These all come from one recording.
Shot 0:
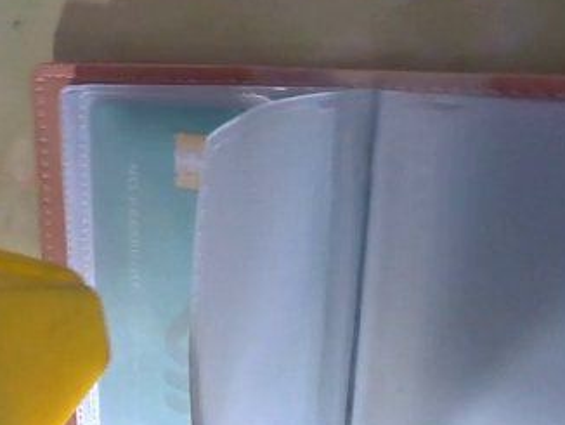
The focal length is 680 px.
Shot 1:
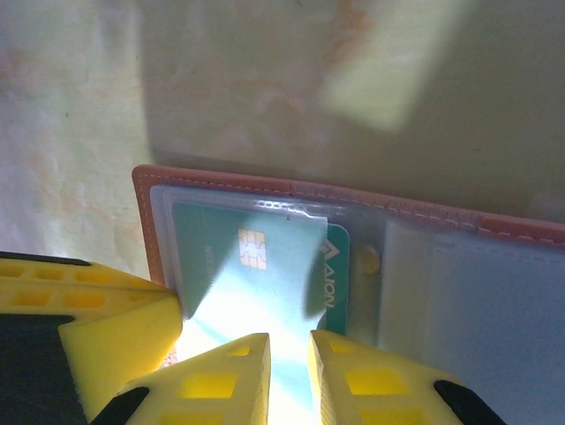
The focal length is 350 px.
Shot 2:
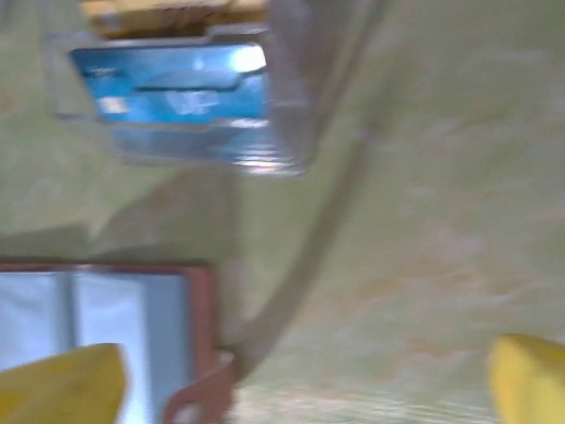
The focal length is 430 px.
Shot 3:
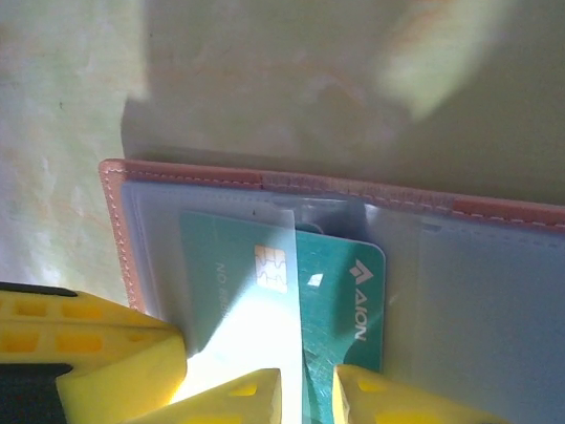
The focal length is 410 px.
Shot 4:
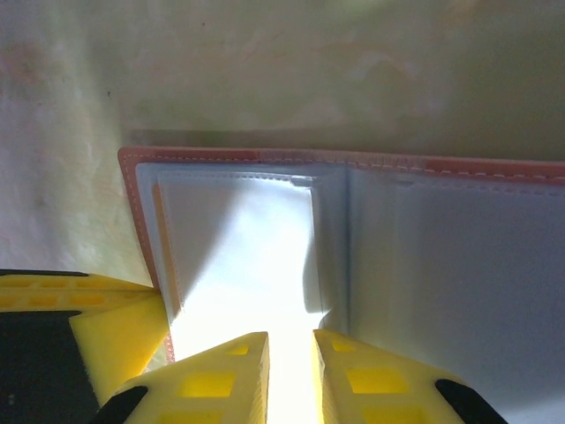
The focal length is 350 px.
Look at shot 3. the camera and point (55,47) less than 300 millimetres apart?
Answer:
yes
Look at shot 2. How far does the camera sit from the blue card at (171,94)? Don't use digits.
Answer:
one hundred eighty millimetres
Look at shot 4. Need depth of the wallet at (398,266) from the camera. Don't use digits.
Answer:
seventy-five millimetres
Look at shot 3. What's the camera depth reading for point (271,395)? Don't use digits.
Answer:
seventy-five millimetres
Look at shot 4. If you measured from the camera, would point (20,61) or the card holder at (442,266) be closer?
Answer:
the card holder at (442,266)
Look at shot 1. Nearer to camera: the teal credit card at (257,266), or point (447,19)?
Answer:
point (447,19)
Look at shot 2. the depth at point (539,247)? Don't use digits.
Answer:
one hundred sixty-five millimetres
